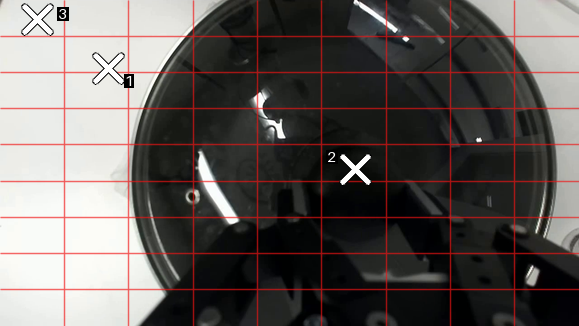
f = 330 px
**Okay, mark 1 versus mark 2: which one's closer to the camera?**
mark 2

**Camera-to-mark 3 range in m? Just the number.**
0.321

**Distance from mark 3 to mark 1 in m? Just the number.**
0.081

